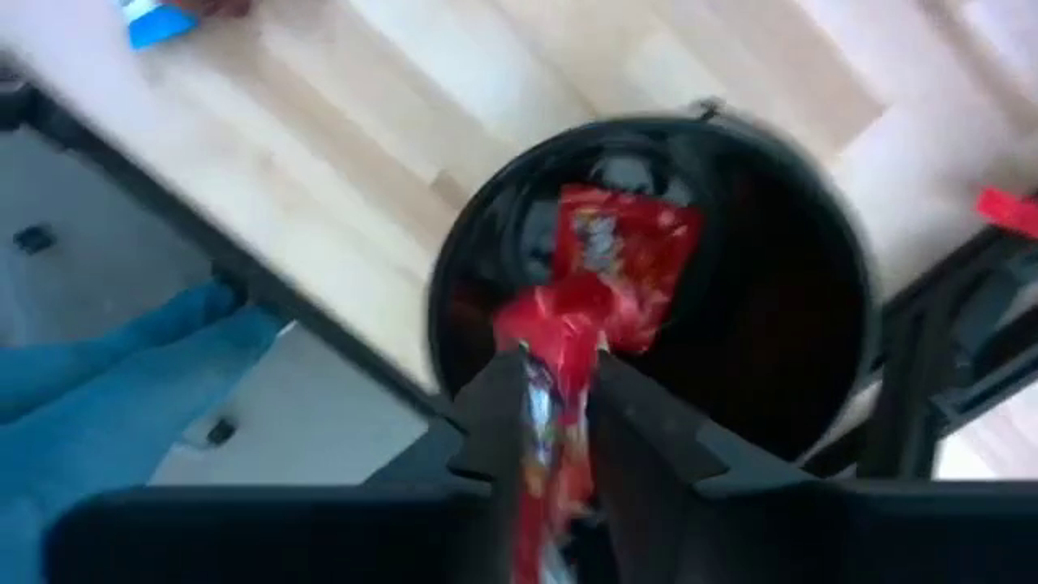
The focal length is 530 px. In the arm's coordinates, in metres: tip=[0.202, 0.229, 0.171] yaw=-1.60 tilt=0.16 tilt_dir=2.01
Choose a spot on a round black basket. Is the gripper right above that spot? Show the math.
Round black basket: at (811, 351)
Going straight down, the gripper lands at: (587, 180)
Error right in the picture: about 0.084 m
Error up in the picture: about -0.036 m
Picture right, in the arm's axes = (cos(yaw), sin(yaw)) = (cos(-1.60), sin(-1.60)) = (-0.029, -1.000)
Picture up, in the arm's axes = (-sin(yaw), cos(yaw)) = (1.000, -0.029)
Move = error right * picture right + error up * picture up = 0.084 * (-0.029, -1.000) + (-0.036) * (1.000, -0.029) = (-0.038, -0.083) m
Target = tip + move = (0.202, 0.229) + (-0.038, -0.083) = (0.164, 0.146) m
Distance to move = sqrt((-0.038)^2 + (-0.083)^2) = 0.091 m
Lined up (within 0.02 m)? 0.091 >= 0.02, so no
